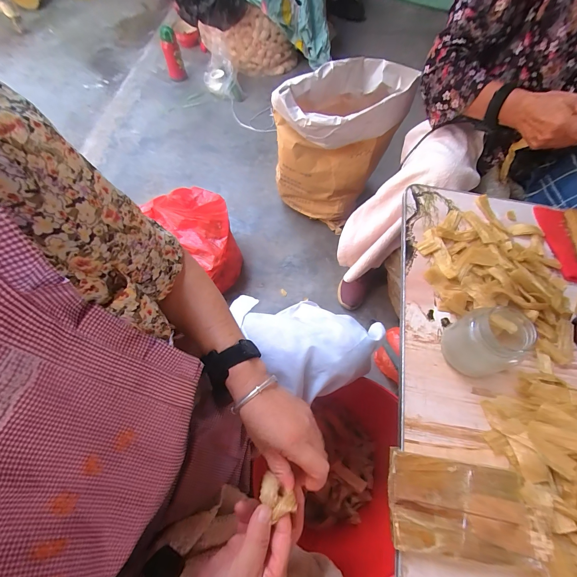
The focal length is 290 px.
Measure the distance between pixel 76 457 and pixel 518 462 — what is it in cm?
44.5

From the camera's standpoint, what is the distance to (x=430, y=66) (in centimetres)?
60.7

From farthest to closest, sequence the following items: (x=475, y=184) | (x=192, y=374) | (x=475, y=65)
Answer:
(x=475, y=184)
(x=475, y=65)
(x=192, y=374)

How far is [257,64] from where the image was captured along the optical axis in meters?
1.317

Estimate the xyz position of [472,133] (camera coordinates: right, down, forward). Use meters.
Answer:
(0.428, -0.360, 0.668)

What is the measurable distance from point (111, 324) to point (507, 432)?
451 mm

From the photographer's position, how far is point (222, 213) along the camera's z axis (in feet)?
2.811

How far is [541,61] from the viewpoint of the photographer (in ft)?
1.762

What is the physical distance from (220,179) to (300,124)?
1.677ft

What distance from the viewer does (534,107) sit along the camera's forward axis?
0.500m

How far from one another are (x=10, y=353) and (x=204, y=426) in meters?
0.250

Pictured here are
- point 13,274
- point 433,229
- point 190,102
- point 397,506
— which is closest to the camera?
point 13,274

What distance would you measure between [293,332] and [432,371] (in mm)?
202

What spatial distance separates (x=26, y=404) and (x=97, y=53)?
1948mm

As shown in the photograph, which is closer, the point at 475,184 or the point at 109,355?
the point at 109,355

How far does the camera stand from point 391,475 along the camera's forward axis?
0.324 m

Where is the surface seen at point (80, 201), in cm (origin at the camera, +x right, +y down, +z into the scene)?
(-15.7, -6.5, 21.7)

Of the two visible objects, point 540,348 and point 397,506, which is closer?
point 397,506

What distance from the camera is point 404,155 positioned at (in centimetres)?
79.2

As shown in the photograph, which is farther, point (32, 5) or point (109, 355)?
point (32, 5)

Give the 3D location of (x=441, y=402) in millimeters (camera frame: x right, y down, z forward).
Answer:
(200, 148, 375)

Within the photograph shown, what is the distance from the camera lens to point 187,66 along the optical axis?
1.319 m

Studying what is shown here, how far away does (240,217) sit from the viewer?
3.620ft
